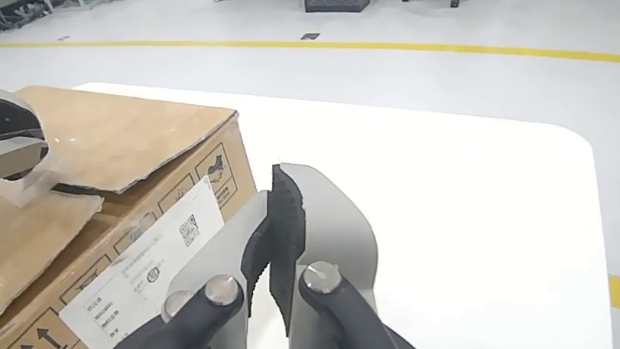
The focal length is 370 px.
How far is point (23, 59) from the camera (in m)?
3.276
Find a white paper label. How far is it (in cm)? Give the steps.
Pixel: (137, 269)
Edge pixels: (80, 339), (219, 208)
Apparent span = sqrt((219 - 80)^2 + (339 - 208)^2) = 191 px
Real span: about 12.7 cm
Depth = focal length * real span / apparent span = 370 * 12.7 / 191 = 24.6 cm
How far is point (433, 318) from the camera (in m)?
0.301
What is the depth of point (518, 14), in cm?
226.9
